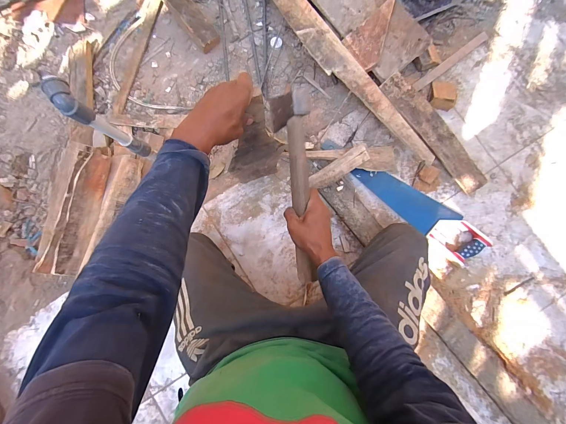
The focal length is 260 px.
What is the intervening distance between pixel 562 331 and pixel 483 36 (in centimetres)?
91.3

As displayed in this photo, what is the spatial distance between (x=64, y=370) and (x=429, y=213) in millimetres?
858

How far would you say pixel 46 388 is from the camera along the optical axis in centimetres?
19.6

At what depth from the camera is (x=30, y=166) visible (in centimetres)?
92.1

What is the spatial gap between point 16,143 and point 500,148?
1596mm

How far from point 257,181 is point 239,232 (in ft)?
0.539

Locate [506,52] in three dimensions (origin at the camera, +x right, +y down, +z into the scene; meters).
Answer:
(0.712, -0.509, 0.846)

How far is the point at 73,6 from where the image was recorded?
96.8cm

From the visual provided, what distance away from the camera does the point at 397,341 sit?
0.359m

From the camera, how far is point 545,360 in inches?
29.60

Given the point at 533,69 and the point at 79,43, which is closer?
the point at 533,69

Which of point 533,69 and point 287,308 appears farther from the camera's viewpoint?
point 533,69

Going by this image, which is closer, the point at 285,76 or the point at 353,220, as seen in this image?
the point at 353,220

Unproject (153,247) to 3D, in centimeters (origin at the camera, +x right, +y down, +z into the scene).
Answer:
(-14.3, 3.9, 29.3)

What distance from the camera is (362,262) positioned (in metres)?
0.614

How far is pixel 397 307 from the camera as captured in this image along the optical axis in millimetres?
512

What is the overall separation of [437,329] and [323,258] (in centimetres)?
51.0

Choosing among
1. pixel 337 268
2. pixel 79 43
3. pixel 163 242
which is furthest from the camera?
pixel 79 43

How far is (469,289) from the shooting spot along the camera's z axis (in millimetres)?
763

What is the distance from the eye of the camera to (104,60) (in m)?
0.942

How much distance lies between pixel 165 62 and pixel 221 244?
2.249 feet

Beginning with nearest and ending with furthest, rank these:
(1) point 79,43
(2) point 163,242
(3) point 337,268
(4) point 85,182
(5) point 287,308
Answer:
(2) point 163,242 → (3) point 337,268 → (5) point 287,308 → (4) point 85,182 → (1) point 79,43

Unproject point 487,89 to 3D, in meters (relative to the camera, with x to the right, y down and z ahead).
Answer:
(0.640, -0.384, 0.831)
